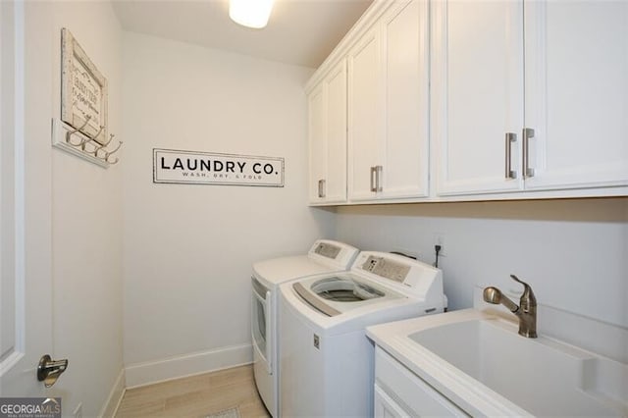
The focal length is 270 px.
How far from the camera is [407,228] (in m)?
1.79

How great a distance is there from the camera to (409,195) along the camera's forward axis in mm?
1269

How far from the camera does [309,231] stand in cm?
258

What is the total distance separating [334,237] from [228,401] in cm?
155

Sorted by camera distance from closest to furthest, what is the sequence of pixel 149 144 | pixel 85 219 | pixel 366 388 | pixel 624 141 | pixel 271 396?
pixel 624 141 < pixel 366 388 < pixel 85 219 < pixel 271 396 < pixel 149 144

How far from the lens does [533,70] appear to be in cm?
79

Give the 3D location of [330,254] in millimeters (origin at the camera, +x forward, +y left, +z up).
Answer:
(2080, -126, -355)

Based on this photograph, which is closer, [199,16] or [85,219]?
[85,219]

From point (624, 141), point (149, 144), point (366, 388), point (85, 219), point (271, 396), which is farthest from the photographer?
point (149, 144)

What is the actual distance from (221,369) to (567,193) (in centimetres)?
255

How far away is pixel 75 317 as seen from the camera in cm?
121

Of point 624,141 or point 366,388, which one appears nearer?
point 624,141

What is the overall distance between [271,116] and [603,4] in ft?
6.98

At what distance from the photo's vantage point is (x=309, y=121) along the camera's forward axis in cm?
246

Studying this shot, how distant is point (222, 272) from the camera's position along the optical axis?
90.5 inches

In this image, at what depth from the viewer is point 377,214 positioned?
210 cm

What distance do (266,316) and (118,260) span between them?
1.17m

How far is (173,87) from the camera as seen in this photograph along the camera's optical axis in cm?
215

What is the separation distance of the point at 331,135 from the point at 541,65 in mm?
1369

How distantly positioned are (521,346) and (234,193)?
2.09m

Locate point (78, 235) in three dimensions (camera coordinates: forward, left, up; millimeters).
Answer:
(1257, 1105, -127)

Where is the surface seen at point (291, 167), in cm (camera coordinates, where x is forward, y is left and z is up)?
(252, 21, 39)

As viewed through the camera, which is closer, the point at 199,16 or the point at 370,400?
the point at 370,400
